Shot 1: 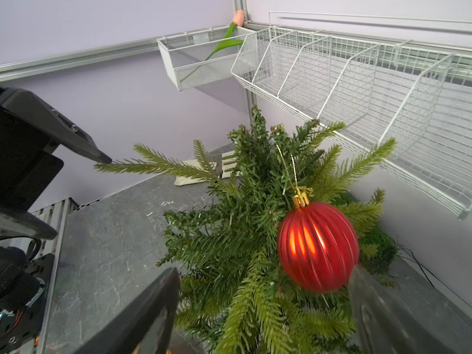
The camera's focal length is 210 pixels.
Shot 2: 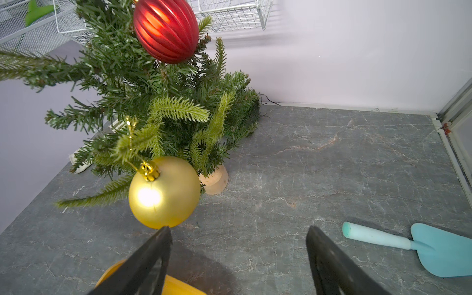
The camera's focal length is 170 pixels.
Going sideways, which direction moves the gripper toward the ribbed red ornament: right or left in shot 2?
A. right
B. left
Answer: B.
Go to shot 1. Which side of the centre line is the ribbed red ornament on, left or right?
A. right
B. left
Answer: A.
